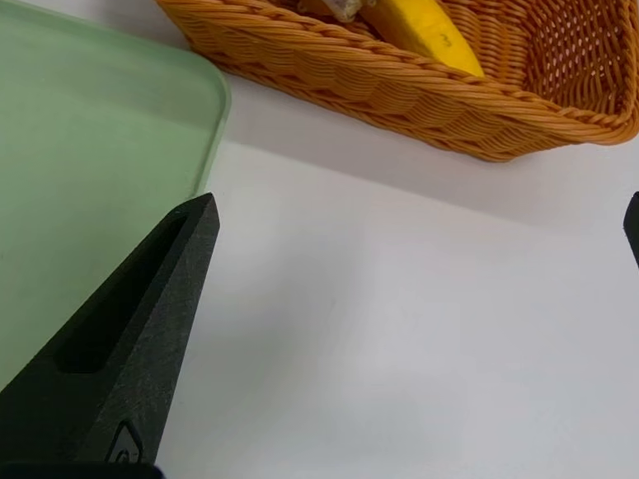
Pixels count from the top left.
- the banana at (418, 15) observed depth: 32 cm
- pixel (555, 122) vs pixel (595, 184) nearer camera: pixel (555, 122)
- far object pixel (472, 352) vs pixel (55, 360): pixel (472, 352)
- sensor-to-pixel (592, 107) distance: 30 cm
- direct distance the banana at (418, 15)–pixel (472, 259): 15 cm
